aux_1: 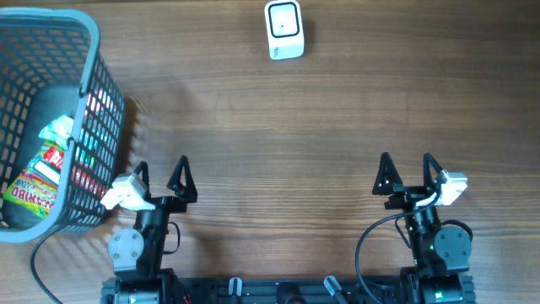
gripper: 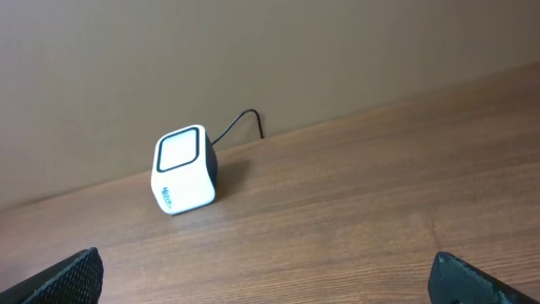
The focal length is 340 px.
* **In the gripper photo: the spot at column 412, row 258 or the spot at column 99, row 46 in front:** The spot at column 412, row 258.
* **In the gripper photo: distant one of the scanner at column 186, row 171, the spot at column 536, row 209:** The scanner at column 186, row 171.
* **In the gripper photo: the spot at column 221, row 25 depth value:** 555mm.
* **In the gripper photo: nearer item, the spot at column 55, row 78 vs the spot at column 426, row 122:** The spot at column 426, row 122.
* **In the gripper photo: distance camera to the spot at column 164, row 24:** 561mm.
